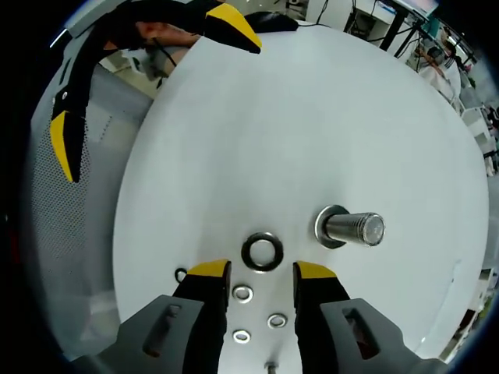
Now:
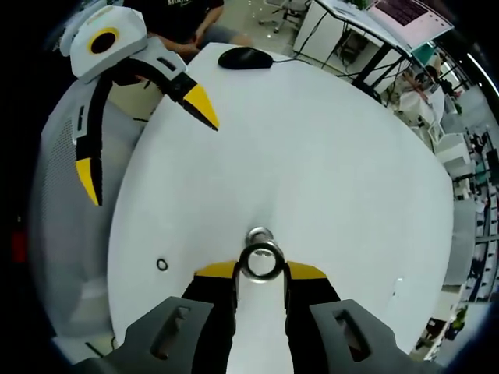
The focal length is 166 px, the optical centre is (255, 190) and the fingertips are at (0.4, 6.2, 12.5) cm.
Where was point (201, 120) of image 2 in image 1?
[235, 45]
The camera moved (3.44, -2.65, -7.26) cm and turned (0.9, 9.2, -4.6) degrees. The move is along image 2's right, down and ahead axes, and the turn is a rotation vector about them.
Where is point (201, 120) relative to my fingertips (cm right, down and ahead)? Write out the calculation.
Match in image 1: (235, 45)
Lens distortion: too large to triangulate
Depth ≈ 14.8 cm
Right of the camera ≈ -5.3 cm
Down from the camera ≈ -7.0 cm
From the fingertips = (right, down, depth) − fingertips = (-5.3, -7.0, 14.8) − (0.4, 6.2, 12.5) = (-5.7, -13.2, 2.3) cm
Between the fingers? no
